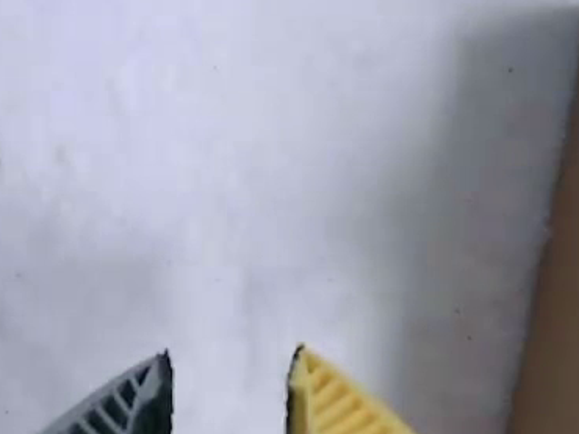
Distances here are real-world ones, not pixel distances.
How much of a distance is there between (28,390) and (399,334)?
9.2 centimetres

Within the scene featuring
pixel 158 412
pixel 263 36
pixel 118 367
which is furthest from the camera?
pixel 263 36

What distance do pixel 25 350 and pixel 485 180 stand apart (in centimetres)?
12.4

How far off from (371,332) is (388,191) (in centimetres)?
3.7

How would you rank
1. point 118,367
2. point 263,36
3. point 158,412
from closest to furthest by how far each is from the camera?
1. point 158,412
2. point 118,367
3. point 263,36

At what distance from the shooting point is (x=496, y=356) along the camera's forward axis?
0.178 metres

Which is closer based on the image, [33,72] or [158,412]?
[158,412]

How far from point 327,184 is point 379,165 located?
0.015 meters

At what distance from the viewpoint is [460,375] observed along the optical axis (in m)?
0.176

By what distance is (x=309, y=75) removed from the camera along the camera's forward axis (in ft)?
0.631

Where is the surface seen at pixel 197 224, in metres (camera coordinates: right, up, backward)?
(-0.023, -0.002, -0.178)

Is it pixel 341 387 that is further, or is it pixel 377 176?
pixel 377 176

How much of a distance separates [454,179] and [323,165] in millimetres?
34

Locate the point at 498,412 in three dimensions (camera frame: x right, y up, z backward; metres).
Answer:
(0.051, -0.048, -0.175)

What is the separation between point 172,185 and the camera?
18.0 centimetres

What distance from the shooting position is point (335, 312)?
0.579 ft

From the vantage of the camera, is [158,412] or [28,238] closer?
[158,412]

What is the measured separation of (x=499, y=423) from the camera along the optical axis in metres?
0.174

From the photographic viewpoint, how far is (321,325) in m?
0.175

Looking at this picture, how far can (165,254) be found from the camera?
0.175 meters

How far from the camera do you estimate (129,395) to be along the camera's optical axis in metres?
0.113

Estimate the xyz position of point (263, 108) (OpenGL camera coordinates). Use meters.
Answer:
(-0.007, 0.028, -0.188)

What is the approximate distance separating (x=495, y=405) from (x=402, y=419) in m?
0.023
